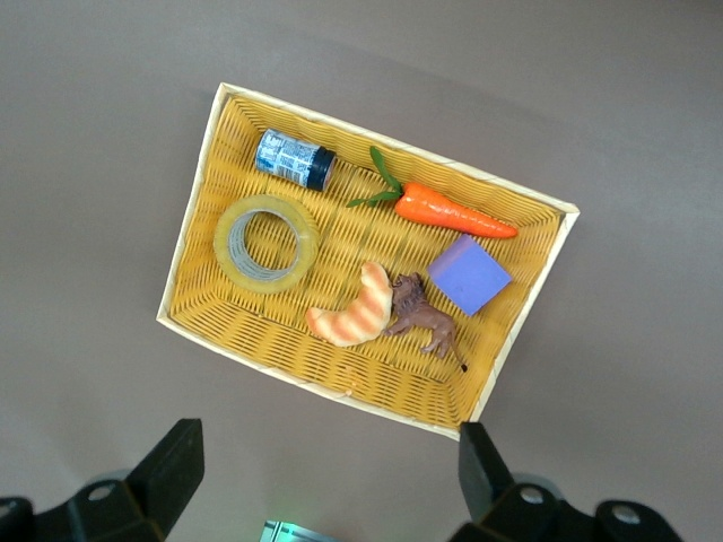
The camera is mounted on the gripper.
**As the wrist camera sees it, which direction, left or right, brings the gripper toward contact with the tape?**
left

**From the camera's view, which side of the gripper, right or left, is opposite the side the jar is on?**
right

